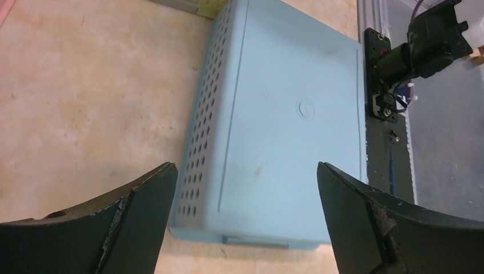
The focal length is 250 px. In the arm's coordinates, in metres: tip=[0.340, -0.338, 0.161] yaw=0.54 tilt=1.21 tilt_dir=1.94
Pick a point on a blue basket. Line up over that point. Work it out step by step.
Blue basket: at (278, 119)
Where the gripper would land: (215, 181)
Gap right in the picture ≈ 0.062 m
Gap up in the picture ≈ 0.065 m
Picture right, in the arm's axes = (cos(yaw), sin(yaw)) = (cos(0.54), sin(0.54)) = (0.858, 0.514)
Picture up, in the arm's axes = (-sin(yaw), cos(yaw)) = (-0.514, 0.858)
Move = gap right × picture right + gap up × picture up = 0.062 × (0.858, 0.514) + 0.065 × (-0.514, 0.858) = (0.020, 0.088) m
Target = tip + move = (0.340, -0.338) + (0.020, 0.088) = (0.360, -0.250) m
Distance to move = √(0.020² + 0.088²) = 0.090 m
Already lined up (within 0.02 m)? 0.090 ≥ 0.02, so no
